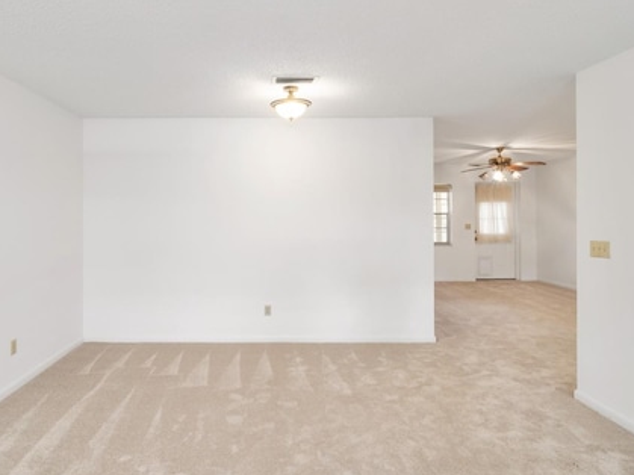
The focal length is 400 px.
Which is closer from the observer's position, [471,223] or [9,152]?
[9,152]

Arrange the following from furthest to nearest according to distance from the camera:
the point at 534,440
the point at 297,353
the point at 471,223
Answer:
the point at 471,223 → the point at 297,353 → the point at 534,440

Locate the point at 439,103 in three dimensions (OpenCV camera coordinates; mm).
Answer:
(1175, -1333, 4146)

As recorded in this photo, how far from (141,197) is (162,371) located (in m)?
1.97

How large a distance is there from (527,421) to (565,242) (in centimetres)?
712

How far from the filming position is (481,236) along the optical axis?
32.3 ft

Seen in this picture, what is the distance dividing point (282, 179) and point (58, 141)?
7.77ft

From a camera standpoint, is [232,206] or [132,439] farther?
[232,206]

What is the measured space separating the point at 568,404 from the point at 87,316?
462 centimetres

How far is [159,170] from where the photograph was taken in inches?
173

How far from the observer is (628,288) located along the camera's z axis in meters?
3.03

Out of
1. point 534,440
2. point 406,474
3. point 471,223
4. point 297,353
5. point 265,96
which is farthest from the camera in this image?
point 471,223

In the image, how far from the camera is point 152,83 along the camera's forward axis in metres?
3.17

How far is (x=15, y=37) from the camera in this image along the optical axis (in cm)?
220

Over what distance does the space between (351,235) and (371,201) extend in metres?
0.44

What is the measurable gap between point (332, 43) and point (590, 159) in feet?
7.08

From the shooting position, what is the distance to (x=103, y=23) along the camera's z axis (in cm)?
209

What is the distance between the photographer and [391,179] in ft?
15.5

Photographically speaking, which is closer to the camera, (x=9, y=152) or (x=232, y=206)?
(x=9, y=152)

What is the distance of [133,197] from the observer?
14.4 feet

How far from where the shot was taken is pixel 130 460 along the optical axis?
222 centimetres

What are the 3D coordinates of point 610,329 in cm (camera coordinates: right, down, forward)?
(203, 64, 318)

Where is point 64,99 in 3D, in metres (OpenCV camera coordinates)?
(-2.41, -1.32, 3.51)
